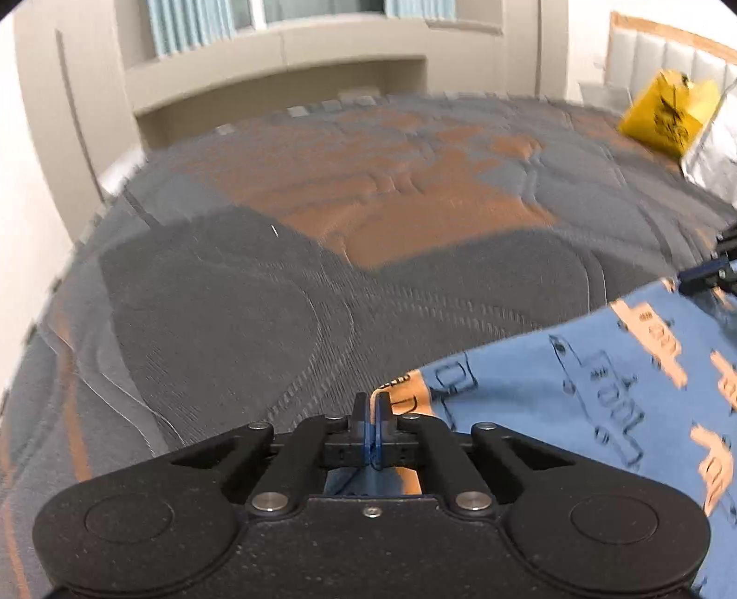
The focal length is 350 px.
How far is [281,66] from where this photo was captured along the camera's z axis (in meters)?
1.194

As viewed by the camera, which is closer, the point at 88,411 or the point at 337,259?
the point at 88,411

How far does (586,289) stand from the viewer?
0.852ft

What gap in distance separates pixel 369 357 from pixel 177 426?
13.5cm

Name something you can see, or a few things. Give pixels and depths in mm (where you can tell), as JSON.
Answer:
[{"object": "silvery pillow", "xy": [717, 151]}, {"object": "yellow bag", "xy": [666, 113]}, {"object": "pants", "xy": [601, 392], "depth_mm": 167}, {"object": "padded headboard", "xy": [656, 53]}]

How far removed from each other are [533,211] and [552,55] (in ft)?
6.461

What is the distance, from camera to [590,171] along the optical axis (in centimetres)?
49.2

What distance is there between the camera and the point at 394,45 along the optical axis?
1.275 m

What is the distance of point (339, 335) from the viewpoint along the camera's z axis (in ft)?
0.784

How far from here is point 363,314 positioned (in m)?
0.253

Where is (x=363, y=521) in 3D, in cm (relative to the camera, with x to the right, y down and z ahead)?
(-0.1, 4.0, 5.4)

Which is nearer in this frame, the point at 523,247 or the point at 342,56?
the point at 523,247

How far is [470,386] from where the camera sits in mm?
180

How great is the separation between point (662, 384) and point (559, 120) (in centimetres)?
97.3

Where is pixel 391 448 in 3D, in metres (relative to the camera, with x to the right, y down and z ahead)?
(0.007, 0.044, 0.095)

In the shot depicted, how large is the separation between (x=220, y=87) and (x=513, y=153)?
4.806 ft

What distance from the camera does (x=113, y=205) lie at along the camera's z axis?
51.8cm

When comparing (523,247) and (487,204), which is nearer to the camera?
(523,247)
